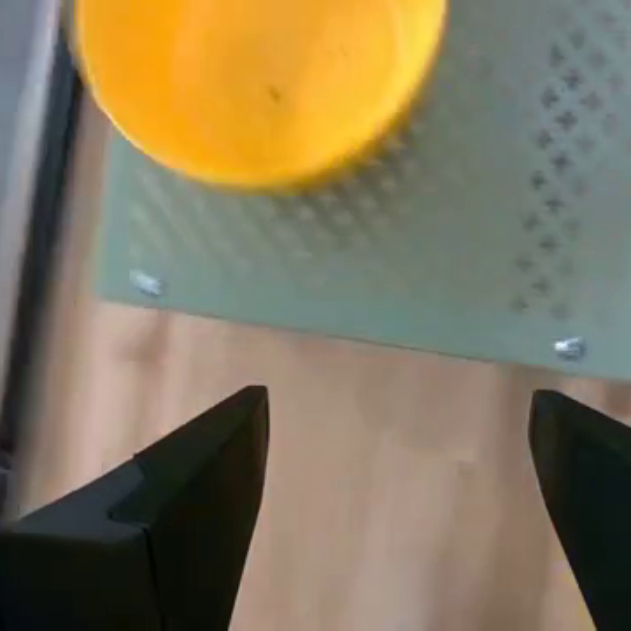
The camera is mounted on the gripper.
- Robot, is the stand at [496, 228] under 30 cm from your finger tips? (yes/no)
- yes
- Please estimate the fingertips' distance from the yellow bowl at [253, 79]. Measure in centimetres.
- 15.6 cm
